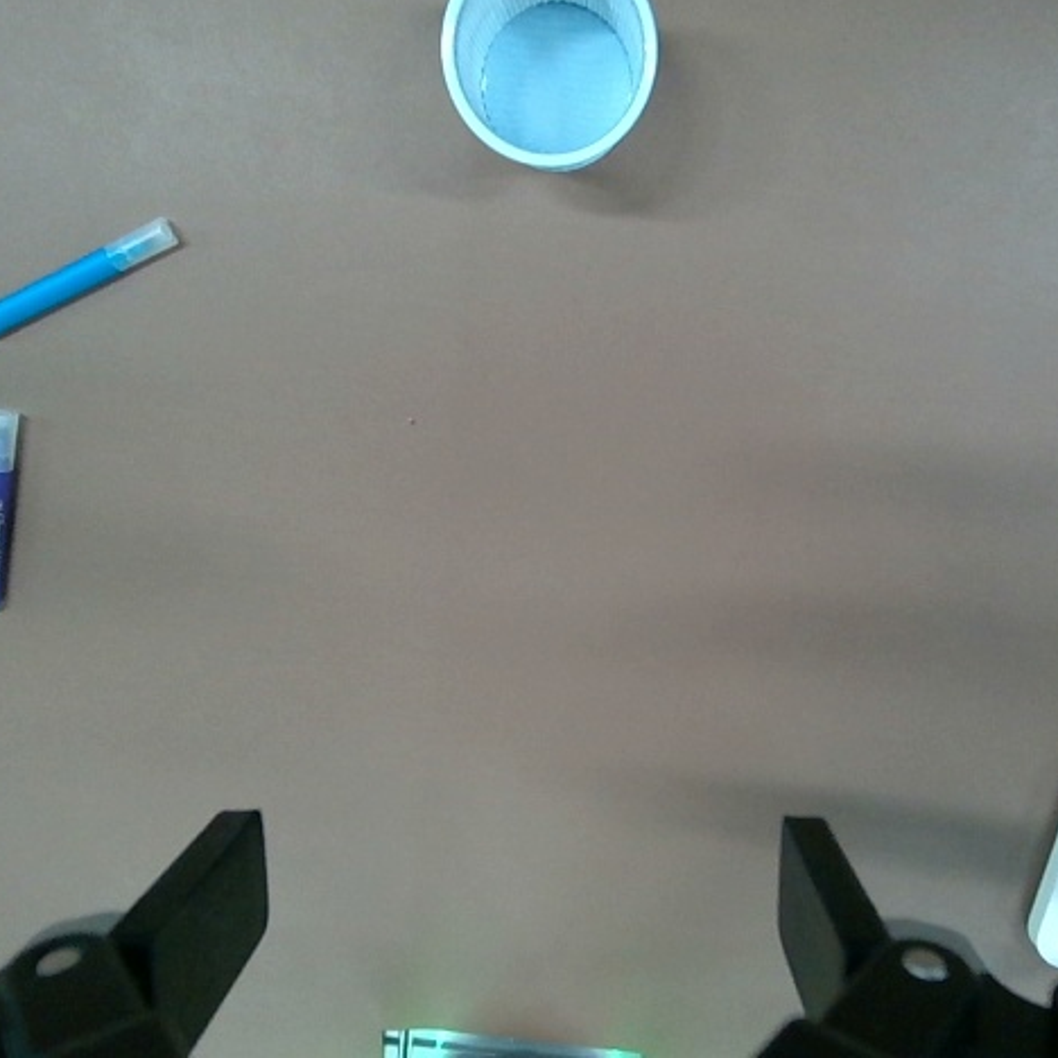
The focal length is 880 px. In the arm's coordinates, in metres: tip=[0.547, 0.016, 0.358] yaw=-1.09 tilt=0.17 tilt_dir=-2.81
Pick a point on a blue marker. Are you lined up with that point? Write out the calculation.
Blue marker: pixel (91, 272)
Spot straight below the gripper: (581, 448)
Error right in the picture ≈ -0.265 m
Error up in the picture ≈ 0.102 m
Picture right, in the arm's axes = (cos(yaw), sin(yaw)) = (cos(-1.09), sin(-1.09)) = (0.462, -0.887)
Picture up, in the arm's axes = (-sin(yaw), cos(yaw)) = (0.887, 0.462)
Move = error right × picture right + error up × picture up = -0.265 × (0.462, -0.887) + 0.102 × (0.887, 0.462) = (-0.032, 0.282) m
New position = tip + move = (0.547, 0.016) + (-0.032, 0.282) = (0.515, 0.298) m
Length of the move = √((-0.032)² + 0.282²) = 0.284 m
Lined up (within 0.02 m)? 0.284 ≥ 0.02, so no
